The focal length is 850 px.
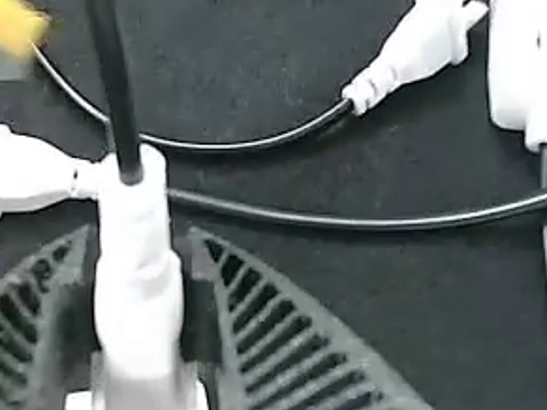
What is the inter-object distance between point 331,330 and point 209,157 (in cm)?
13.1

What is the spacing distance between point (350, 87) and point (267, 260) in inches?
2.12

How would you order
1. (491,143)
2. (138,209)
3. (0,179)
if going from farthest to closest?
1. (491,143)
2. (0,179)
3. (138,209)

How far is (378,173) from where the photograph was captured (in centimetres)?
23.1

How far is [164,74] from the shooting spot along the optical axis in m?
0.246

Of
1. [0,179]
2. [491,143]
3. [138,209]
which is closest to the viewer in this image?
[138,209]

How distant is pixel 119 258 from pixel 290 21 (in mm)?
155

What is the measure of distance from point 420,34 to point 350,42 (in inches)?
0.94

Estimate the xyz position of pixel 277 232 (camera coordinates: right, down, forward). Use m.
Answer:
(0.001, 0.007, 0.223)

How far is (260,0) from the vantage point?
0.850ft

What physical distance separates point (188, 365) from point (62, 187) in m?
0.102

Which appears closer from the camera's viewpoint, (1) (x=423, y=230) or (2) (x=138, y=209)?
(2) (x=138, y=209)

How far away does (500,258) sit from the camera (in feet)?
0.723

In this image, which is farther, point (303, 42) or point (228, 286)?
point (303, 42)

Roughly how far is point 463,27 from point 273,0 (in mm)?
57

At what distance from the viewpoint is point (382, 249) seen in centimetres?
22.1

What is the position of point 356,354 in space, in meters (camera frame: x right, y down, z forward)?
(0.010, 0.017, 0.103)

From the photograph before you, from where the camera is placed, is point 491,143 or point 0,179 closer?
point 0,179

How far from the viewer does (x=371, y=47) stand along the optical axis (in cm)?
25.1

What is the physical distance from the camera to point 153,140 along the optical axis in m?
0.230

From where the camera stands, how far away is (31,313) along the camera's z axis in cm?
11.0

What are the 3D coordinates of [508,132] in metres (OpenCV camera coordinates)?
(0.064, -0.020, 0.239)

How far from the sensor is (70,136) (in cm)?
23.4
